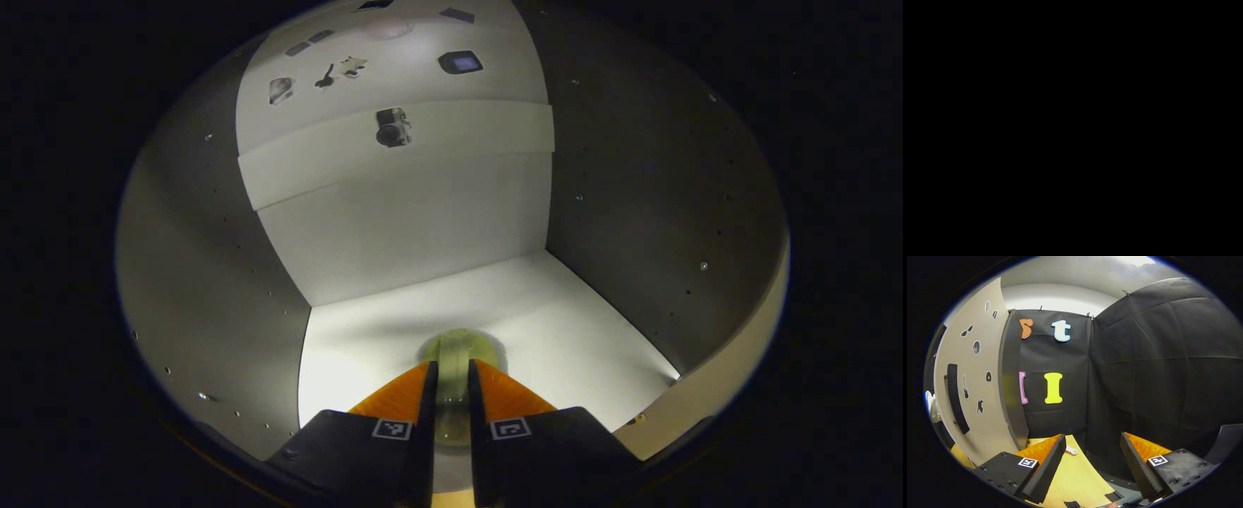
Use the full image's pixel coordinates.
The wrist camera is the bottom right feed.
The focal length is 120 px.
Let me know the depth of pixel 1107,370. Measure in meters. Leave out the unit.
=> 0.845
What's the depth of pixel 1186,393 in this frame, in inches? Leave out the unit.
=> 11.3
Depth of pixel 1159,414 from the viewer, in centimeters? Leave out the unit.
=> 41.8
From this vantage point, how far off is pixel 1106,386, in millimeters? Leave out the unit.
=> 868
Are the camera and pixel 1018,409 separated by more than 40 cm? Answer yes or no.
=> Yes
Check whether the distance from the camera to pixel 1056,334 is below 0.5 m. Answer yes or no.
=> No
